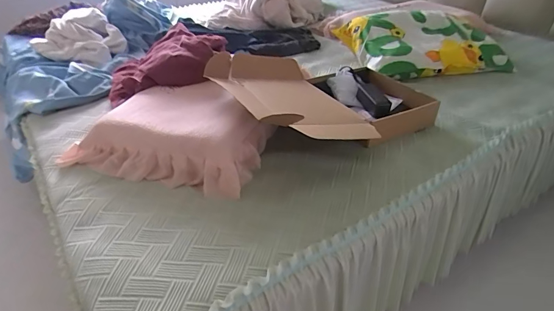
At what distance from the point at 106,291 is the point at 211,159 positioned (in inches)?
12.98

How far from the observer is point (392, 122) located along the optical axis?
938mm

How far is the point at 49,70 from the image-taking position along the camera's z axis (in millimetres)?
1214

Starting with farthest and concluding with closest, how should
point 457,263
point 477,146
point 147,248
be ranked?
point 457,263 → point 477,146 → point 147,248

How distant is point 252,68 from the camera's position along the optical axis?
1.137 m

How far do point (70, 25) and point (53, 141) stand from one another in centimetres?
58.5

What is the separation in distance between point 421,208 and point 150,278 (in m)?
0.556

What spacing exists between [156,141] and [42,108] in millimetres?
496

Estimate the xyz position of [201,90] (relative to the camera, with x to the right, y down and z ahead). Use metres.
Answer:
(-0.213, -0.183, 1.032)

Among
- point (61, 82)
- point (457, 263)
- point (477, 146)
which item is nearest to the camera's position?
point (477, 146)

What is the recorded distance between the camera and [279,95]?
3.113 ft

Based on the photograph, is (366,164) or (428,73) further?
(428,73)

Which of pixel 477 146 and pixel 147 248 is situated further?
pixel 477 146

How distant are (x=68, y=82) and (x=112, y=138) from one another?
1.358ft

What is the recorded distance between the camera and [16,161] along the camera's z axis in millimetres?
1445

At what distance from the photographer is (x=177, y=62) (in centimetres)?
107.6

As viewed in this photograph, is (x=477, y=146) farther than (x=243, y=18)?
No

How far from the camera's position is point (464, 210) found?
88.6 cm

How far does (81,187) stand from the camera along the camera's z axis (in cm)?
85.6

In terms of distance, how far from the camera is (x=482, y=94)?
1.020 meters

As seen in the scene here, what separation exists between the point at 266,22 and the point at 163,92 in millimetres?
699

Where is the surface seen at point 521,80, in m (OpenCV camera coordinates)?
(0.671, -0.207, 1.009)

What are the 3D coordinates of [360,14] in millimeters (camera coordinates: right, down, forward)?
(312, -523, 1367)
